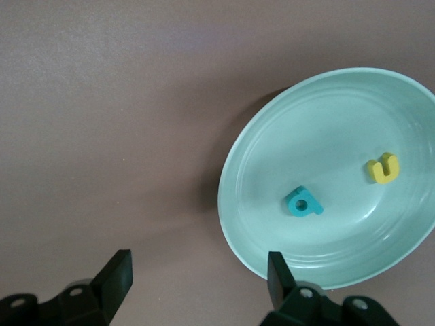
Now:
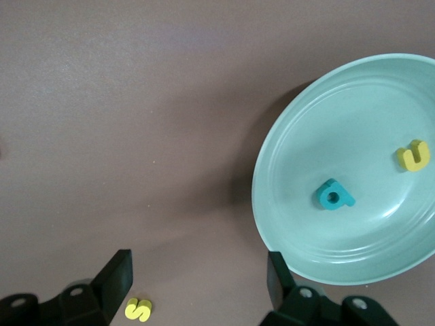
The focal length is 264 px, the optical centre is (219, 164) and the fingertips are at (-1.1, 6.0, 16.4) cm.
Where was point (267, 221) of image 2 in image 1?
[234, 224]
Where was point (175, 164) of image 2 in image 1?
[145, 163]
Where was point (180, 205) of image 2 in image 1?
[149, 203]
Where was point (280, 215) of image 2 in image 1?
[248, 219]
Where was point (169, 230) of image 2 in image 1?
[138, 228]
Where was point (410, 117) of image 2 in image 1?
[382, 130]
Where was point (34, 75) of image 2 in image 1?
out of view
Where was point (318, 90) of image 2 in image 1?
[292, 98]
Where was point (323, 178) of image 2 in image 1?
[293, 185]
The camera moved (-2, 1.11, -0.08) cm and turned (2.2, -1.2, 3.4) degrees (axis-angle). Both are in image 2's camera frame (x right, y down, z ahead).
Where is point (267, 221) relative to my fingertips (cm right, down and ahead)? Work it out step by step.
Match in image 1: (234, 224)
Lens distortion: small
With the camera's turn undone = (234, 224) rotated by (-2.2, 1.2, -3.4) degrees = (244, 234)
Shift in x = 244 − 267 = -23 px
Pixels from centre = 244 − 219 = 25 px
Depth = (focal length × move right − pixels from centre × move ahead) / shift = (264 × (-2) − 25 × (-0.08)) / (-23) = (-528 − (-2)) / (-23) = -526 / (-23) = 22.9 cm
Right of the camera = (x − centre x) × depth / focal length = (267 − 219) × 22.9 / 264 = 4.2 cm
Down from the camera = (y − centre y) × depth / focal length = (221 − 164) × 22.9 / 264 = 4.9 cm
From the fingertips = (right, down, depth) − fingertips = (4.2, 4.9, 22.9) − (-1.1, 6.0, 16.4) = (5.3, -1.1, 6.5) cm
Is that point where the fingertips would close? no
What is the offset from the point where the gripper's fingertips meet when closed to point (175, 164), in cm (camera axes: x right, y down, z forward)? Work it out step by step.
Match in image 1: (145, 163)
Lens distortion: small
With the camera's turn undone = (145, 163) rotated by (-2.2, 1.2, -3.4) degrees = (151, 177)
Shift in x = 151 − 175 = -24 px
Pixels from centre = 151 − 219 = -68 px
Depth = (focal length × move right − pixels from centre × move ahead) / shift = (264 × (-2) − (-68) × (-0.08)) / (-24) = (-528 − 5.44) / (-24) = -533.44 / (-24) = 22.2 cm
Right of the camera = (x − centre x) × depth / focal length = (175 − 219) × 22.2 / 264 = -3.7 cm
Down from the camera = (y − centre y) × depth / focal length = (164 − 164) × 22.2 / 264 = 0.0 cm
From the fingertips = (right, down, depth) − fingertips = (-3.7, 0.0, 22.2) − (-1.1, 6.0, 16.4) = (-2.6, -6.0, 5.8) cm
Is that point where the fingertips would close? no
